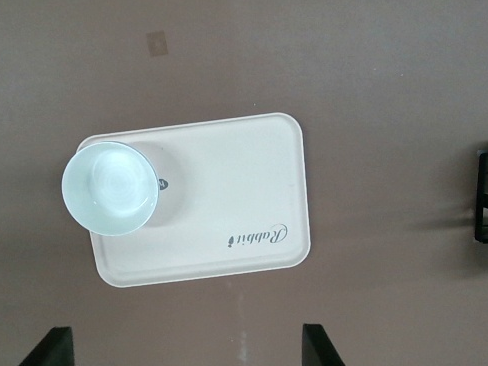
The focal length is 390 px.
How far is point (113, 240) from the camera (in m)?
0.55
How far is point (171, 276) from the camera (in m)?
0.56
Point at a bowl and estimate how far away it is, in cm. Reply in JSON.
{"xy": [112, 190], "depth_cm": 52.0}
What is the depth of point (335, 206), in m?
0.55
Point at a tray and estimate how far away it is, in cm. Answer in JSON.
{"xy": [231, 193], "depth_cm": 54.1}
